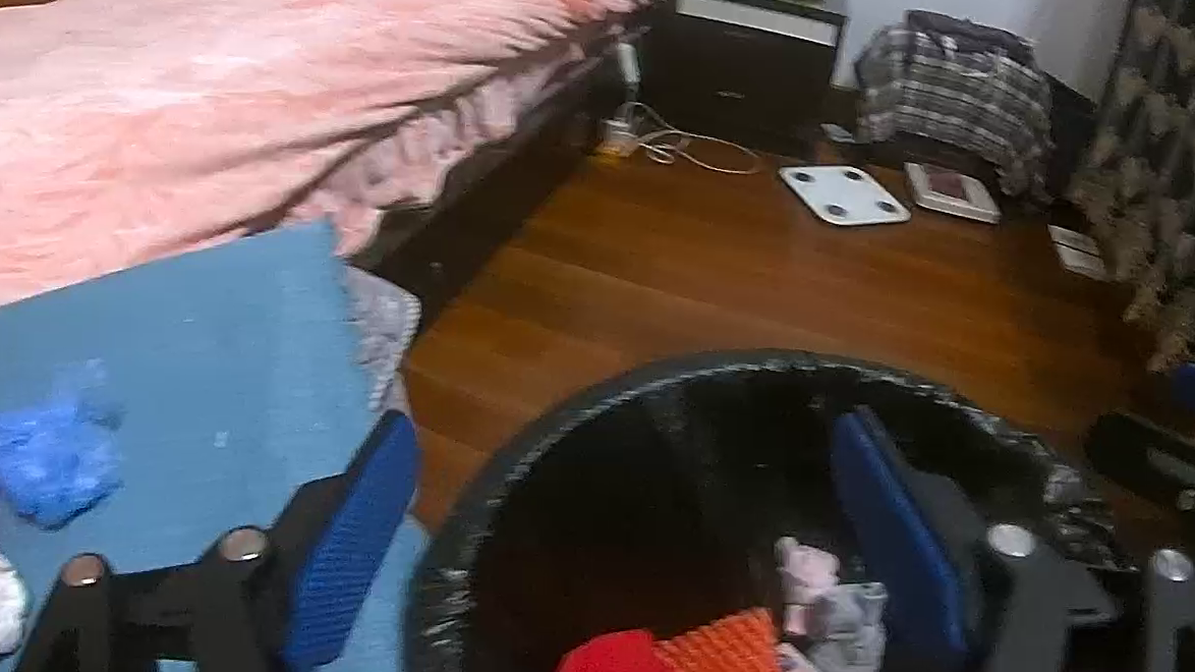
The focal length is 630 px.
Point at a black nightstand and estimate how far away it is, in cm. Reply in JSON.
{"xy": [735, 64], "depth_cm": 172.0}
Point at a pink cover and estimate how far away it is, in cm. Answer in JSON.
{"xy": [169, 110], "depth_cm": 57.8}
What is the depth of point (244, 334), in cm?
34.5
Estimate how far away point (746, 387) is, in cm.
34.6
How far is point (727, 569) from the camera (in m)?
0.341
